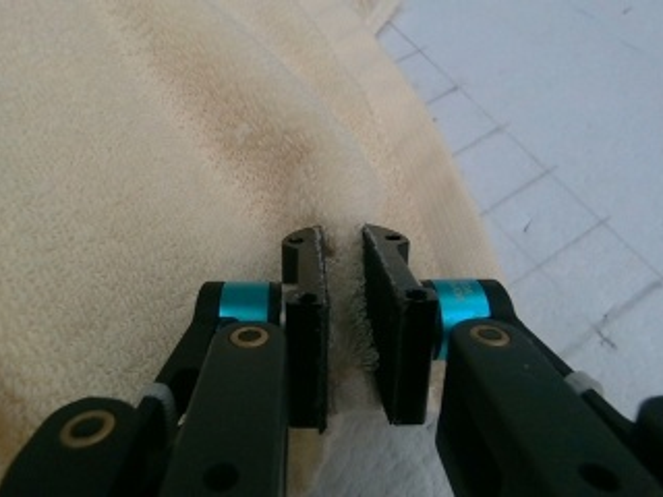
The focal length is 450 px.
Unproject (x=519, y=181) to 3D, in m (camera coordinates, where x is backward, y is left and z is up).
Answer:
(-0.131, -0.052, 0.019)

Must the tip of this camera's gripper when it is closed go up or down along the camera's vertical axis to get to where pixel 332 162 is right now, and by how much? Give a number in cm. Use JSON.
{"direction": "up", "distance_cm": 2.6}

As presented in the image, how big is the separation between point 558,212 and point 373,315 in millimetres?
69

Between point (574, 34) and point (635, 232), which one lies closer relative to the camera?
point (635, 232)

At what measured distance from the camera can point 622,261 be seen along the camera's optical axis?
121 millimetres

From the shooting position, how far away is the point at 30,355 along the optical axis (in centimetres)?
8.3

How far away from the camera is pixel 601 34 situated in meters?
0.16

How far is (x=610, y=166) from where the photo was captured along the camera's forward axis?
134 mm

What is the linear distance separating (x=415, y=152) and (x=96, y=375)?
0.09 meters

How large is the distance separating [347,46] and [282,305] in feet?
0.32

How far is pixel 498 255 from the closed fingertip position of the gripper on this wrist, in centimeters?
4.2

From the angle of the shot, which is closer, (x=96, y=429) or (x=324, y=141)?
(x=96, y=429)

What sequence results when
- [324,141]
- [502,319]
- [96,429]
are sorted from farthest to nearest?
[324,141] → [502,319] → [96,429]

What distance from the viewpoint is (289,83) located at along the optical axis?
113 mm

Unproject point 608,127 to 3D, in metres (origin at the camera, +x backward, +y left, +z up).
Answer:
(-0.141, -0.082, 0.036)

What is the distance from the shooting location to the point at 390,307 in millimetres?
80

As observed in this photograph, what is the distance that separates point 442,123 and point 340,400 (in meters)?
0.09

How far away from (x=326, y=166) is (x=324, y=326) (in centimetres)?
4.1

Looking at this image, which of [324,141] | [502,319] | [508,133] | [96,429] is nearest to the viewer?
[96,429]

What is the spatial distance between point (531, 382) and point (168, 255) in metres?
0.07

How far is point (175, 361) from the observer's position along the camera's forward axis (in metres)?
0.07

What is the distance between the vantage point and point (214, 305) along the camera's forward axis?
0.263 ft

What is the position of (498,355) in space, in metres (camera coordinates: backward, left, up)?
(-0.066, -0.023, -0.015)

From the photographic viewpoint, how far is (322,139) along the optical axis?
0.11 meters

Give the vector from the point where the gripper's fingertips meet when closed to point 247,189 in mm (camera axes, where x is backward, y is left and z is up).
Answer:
(7, 19, 20)

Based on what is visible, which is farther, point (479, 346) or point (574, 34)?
point (574, 34)

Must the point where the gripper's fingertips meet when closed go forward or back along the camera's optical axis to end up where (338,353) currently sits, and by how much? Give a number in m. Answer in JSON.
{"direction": "back", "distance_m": 0.024}
